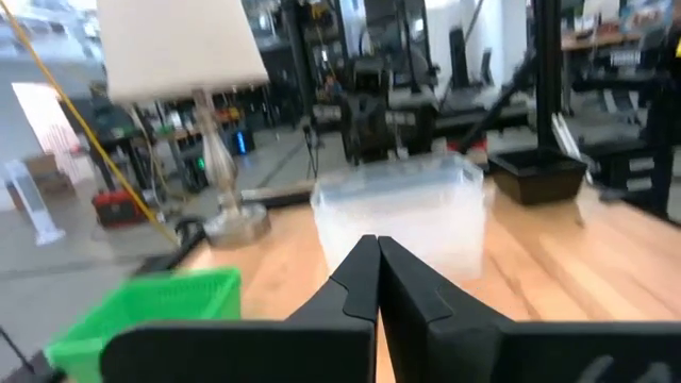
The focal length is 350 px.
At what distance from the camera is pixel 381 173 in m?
0.503

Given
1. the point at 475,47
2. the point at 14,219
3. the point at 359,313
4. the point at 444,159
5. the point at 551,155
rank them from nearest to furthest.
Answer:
the point at 359,313, the point at 444,159, the point at 551,155, the point at 475,47, the point at 14,219

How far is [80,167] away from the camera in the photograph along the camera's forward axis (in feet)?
14.778

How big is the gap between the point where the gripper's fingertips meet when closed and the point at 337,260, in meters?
0.310

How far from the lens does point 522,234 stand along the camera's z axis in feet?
1.597

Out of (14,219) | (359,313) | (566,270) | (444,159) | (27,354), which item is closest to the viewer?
(359,313)

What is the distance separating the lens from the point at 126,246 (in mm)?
3359

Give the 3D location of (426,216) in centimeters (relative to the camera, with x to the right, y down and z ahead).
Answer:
(9.3, 2.4, 38.8)

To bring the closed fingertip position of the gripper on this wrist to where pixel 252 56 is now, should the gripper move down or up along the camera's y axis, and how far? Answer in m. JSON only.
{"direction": "up", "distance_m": 0.249}

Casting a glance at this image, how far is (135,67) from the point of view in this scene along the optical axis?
1.599ft

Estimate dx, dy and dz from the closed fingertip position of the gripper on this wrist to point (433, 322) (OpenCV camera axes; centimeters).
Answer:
(0.5, 0.2, -5.2)

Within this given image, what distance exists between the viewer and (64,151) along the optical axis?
14.382 ft

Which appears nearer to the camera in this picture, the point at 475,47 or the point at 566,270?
the point at 566,270

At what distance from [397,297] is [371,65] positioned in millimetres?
557

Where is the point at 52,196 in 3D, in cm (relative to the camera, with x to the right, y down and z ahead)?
(-373.4, 1.8, 437.6)

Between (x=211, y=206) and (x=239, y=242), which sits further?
(x=211, y=206)

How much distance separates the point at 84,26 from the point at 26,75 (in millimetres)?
920

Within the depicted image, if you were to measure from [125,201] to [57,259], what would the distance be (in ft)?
2.716

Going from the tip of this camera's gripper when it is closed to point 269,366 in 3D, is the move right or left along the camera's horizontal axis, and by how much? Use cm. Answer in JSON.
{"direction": "left", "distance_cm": 1.8}

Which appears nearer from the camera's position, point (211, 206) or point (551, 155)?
point (551, 155)

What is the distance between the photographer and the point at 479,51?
4.280 meters

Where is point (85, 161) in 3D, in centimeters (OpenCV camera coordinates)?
(-344.1, -45.0, 455.3)

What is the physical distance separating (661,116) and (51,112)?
5713 mm

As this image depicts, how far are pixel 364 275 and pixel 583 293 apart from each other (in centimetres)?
37.7

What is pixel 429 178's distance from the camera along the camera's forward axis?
496 millimetres

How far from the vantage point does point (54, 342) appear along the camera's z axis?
1.033 ft

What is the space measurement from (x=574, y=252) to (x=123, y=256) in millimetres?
3534
